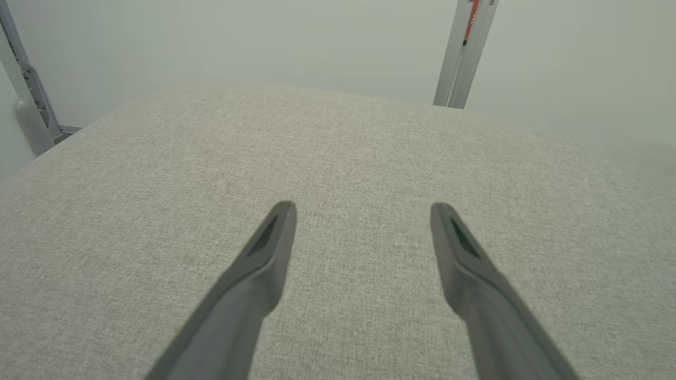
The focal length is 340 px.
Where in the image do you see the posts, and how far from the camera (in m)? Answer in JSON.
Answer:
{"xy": [474, 35], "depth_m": 0.692}

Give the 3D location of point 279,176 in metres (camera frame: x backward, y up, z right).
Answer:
(-0.285, 0.012, -0.049)

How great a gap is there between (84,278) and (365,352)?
0.564ft

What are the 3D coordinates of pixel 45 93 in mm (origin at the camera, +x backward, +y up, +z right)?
(-899, 258, -782)

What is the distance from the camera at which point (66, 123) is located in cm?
93.7

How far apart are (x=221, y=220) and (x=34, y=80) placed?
988 millimetres

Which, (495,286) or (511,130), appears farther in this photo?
(511,130)

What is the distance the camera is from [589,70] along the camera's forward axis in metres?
0.696

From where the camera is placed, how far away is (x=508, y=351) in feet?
0.199

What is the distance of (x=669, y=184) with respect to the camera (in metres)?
0.318

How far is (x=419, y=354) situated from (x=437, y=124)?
0.280 meters

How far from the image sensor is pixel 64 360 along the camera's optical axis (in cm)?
16.6

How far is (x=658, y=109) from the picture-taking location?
0.723 m

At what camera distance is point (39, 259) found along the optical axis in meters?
0.211

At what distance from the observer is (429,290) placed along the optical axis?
0.205 meters

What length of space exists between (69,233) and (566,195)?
391mm

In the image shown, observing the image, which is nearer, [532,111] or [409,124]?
[409,124]

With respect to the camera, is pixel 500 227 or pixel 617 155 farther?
pixel 617 155
